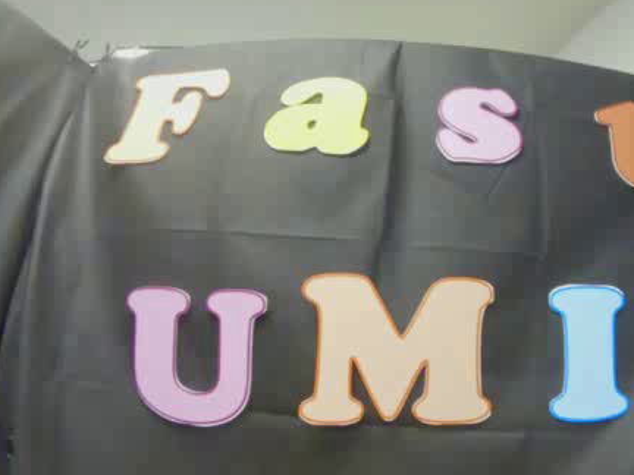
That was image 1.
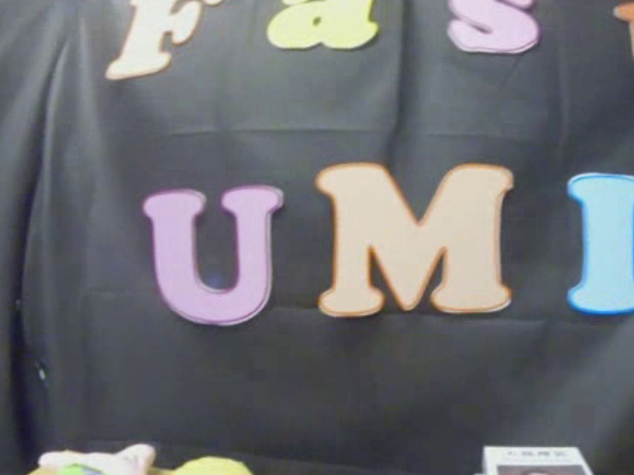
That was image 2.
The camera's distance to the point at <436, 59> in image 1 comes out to 1095 mm.
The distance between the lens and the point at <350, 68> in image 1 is 1151 mm.
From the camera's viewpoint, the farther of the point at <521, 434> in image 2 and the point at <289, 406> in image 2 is the point at <289, 406> in image 2.
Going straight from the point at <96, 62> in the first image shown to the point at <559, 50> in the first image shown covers 1658 mm.
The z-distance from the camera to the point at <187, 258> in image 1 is 1002 mm.
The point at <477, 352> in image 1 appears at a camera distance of 789 mm.
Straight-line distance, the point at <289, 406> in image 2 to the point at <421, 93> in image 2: 737 mm.
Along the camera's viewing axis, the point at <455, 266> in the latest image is 817 mm out.
